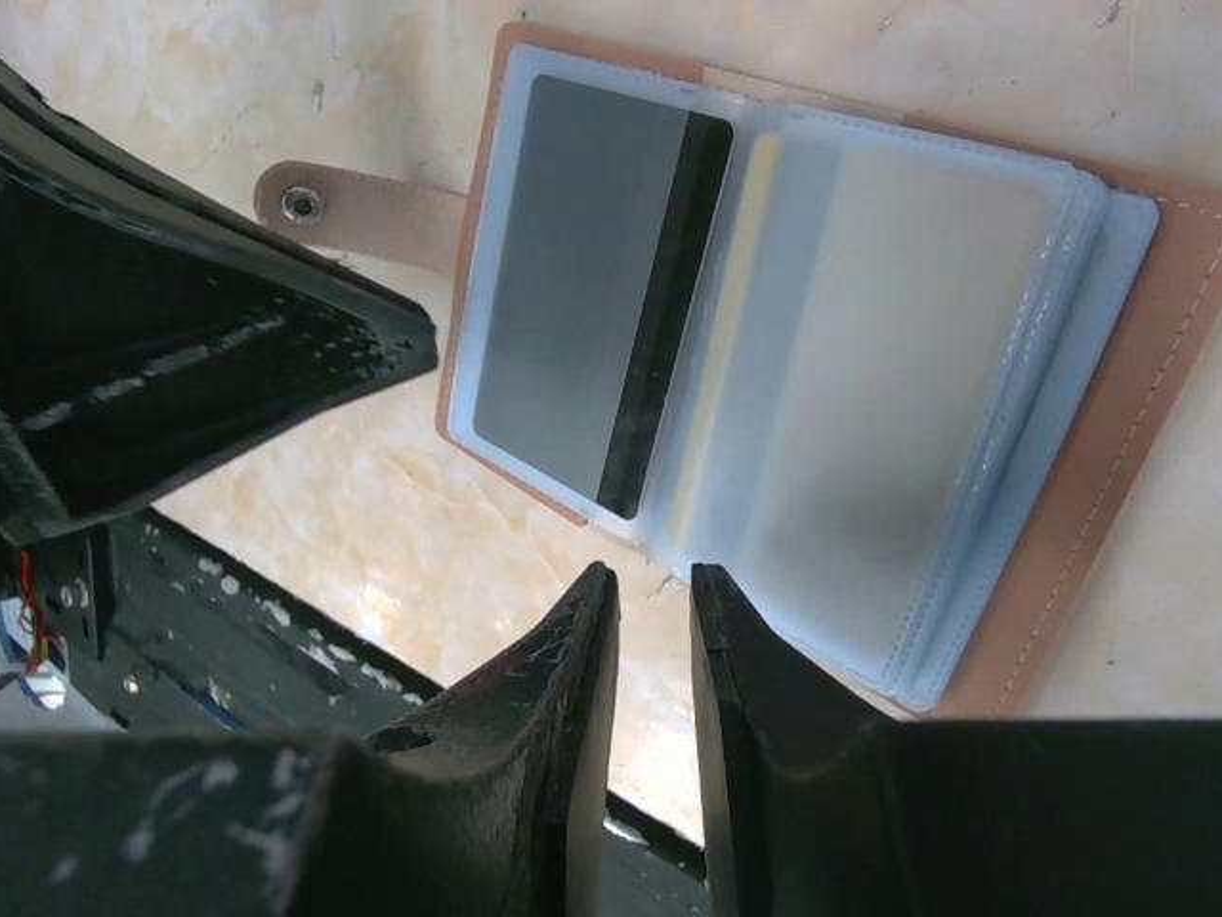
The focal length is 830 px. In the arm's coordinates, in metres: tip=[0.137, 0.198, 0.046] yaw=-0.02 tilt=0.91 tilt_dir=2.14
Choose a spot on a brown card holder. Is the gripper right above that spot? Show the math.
Brown card holder: pixel (1209, 230)
Spot straight below the gripper: (729, 549)
Error right in the image ≈ 0.079 m
Error up in the image ≈ 0.060 m
Image right, in the arm's axes = (cos(yaw), sin(yaw)) = (cos(-0.02), sin(-0.02)) = (1.000, -0.020)
Image up, in the arm's axes = (-sin(yaw), cos(yaw)) = (0.020, 1.000)
Move = error right × image right + error up × image up = 0.079 × (1.000, -0.020) + 0.060 × (0.020, 1.000) = (0.080, 0.058) m
Target = tip + move = (0.137, 0.198) + (0.080, 0.058) = (0.217, 0.256) m
Distance to move = √(0.080² + 0.058²) = 0.099 m
Lined up (within 0.02 m)? 0.099 ≥ 0.02, so no
